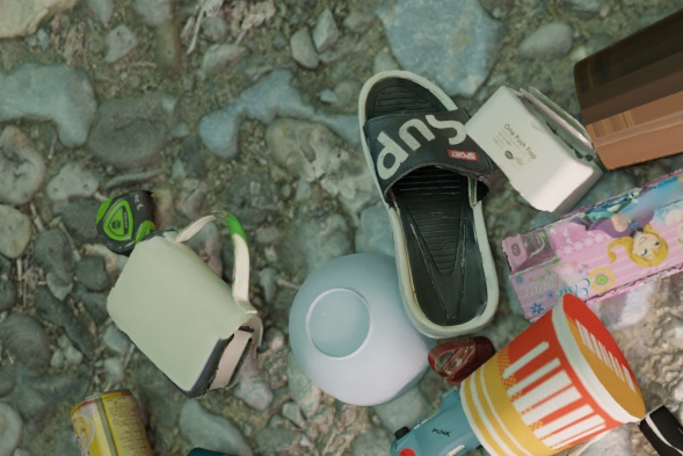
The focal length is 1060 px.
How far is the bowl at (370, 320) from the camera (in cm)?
100.8
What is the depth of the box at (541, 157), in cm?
94.5
